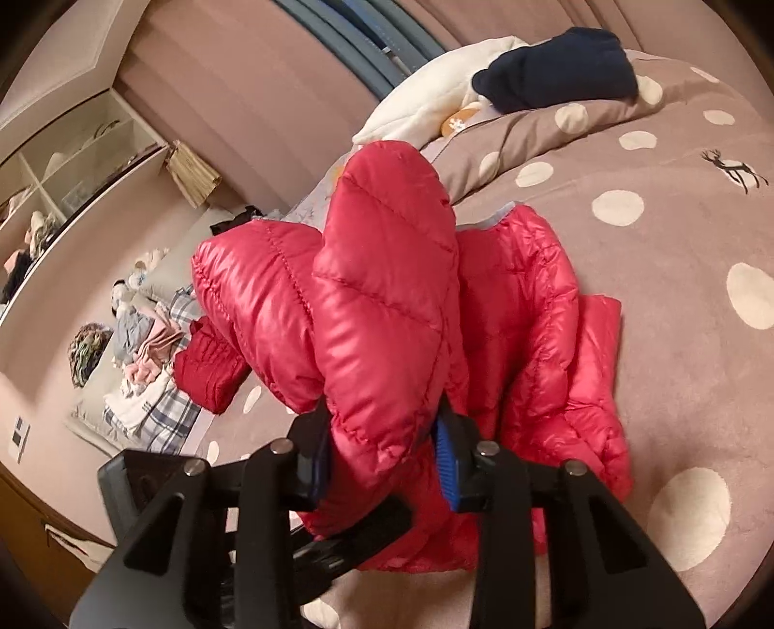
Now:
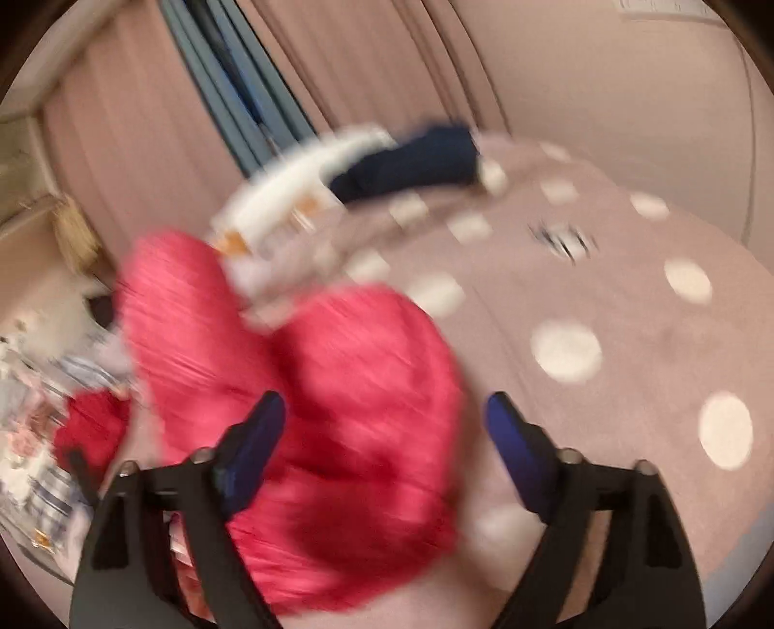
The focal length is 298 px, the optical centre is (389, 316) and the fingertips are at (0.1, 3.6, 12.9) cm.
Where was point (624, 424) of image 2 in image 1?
out of view
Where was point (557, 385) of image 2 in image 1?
[750, 334]
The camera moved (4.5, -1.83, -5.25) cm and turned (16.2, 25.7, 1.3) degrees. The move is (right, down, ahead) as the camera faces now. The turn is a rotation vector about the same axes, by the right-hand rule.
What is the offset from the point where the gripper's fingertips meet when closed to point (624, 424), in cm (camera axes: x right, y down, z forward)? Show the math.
Match in image 1: out of view, so can't triangulate
Estimated depth ~ 16.6 cm
Right of the camera ~ 18.3 cm
Down from the camera ~ 8.4 cm
From the fingertips = (right, down, depth) - fingertips = (18.3, 8.4, 16.6) - (0.1, 3.6, 12.9) = (18.2, 4.8, 3.7) cm
Between the fingers? no
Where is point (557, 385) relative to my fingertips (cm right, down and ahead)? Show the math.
Match in image 1: (750, 334)
Lens distortion: too large to triangulate
Estimated depth ~ 21.9 cm
Right of the camera ~ 14.3 cm
Down from the camera ~ 5.8 cm
From the fingertips = (right, down, depth) - fingertips = (14.3, 5.8, 21.9) - (0.1, 3.6, 12.9) = (14.2, 2.2, 9.0) cm
Between the fingers? no
